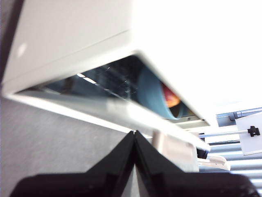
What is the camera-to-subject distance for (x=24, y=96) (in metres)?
0.218

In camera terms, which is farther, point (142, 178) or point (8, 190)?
point (8, 190)

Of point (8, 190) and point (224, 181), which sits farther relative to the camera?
point (8, 190)

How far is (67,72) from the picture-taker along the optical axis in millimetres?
161

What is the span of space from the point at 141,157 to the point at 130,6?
106mm

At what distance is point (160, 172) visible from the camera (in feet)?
0.250

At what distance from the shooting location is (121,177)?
78mm

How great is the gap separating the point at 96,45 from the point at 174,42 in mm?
102

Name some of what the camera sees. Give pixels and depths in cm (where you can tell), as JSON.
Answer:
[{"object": "red apple", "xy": [171, 99]}, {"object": "oven", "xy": [62, 37], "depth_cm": 16.9}, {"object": "blue bowl", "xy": [151, 92], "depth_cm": 31.2}]

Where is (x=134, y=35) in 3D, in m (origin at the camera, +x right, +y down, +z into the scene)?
(0.001, -0.043, 0.127)

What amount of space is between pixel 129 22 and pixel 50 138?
223 millimetres

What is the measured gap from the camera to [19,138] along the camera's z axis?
242 millimetres

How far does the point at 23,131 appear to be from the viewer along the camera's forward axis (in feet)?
0.815

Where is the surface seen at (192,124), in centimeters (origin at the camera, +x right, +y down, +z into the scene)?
(11.5, 5.1, 36.9)

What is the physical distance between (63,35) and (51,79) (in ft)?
0.133

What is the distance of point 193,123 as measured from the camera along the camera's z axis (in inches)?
14.35

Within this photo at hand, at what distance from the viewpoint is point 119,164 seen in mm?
84

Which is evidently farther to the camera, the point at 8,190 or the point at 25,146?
the point at 25,146
